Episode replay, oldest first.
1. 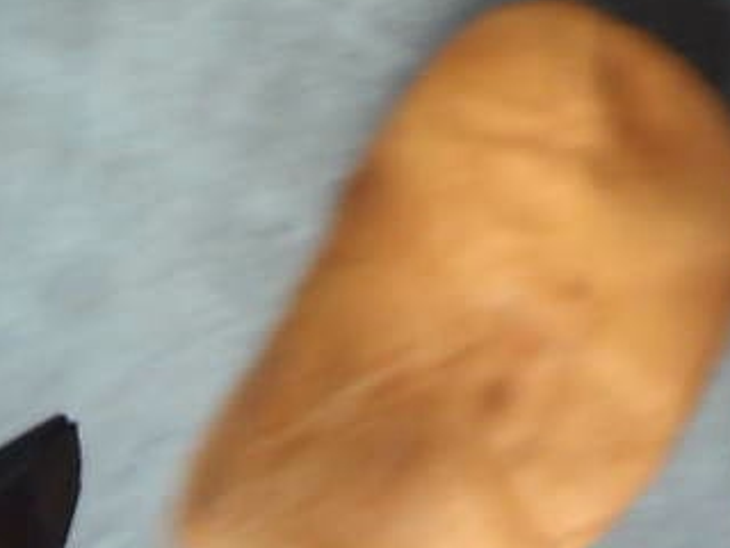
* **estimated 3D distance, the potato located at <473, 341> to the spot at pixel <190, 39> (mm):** 73
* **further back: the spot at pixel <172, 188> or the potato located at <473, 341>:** spot at pixel <172, 188>
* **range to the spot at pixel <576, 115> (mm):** 114
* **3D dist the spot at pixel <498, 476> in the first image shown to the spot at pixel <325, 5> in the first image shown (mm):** 75
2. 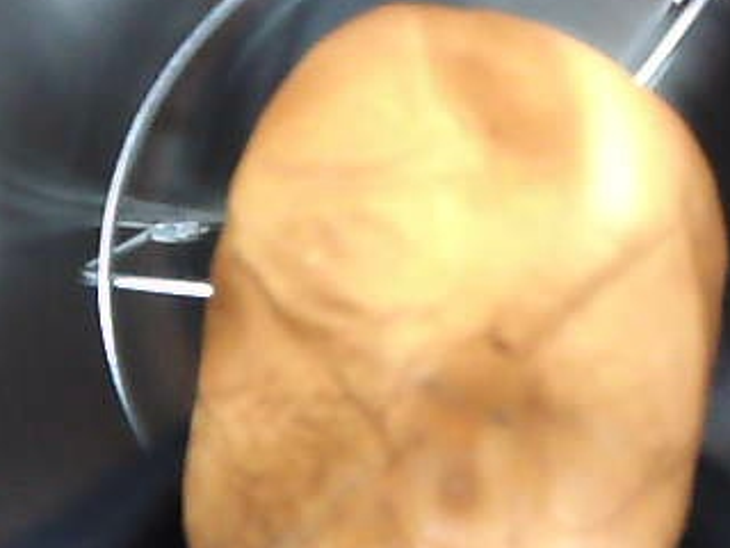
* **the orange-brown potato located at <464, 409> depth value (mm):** 90
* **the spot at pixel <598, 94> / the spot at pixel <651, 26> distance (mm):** 76
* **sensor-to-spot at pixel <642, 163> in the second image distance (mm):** 94
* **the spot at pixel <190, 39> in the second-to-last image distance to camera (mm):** 160
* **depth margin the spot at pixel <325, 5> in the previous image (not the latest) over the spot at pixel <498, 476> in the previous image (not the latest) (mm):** 35
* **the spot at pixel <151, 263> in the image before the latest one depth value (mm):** 172
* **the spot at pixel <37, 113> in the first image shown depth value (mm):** 169
